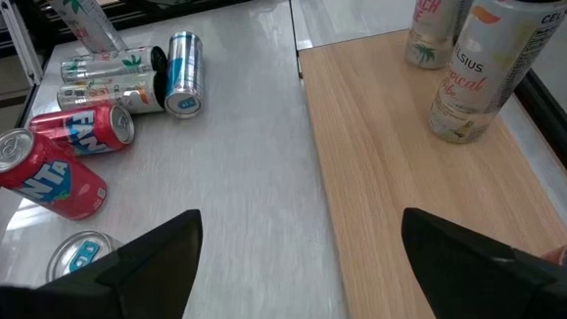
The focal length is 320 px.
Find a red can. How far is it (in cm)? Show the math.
Position in the image: (31, 166)
Endpoints: (32, 200), (58, 147)
Apparent span = sqrt((58 - 32)^2 + (200 - 147)^2) = 59 px
True span ≈ 6.3 cm
Depth = focal length * true span / apparent span = 320 * 6.3 / 59 = 34.2 cm
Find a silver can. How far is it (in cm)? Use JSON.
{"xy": [90, 244], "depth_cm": 24.3}
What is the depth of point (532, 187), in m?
0.298
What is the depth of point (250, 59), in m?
0.519
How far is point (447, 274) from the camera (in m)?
0.085
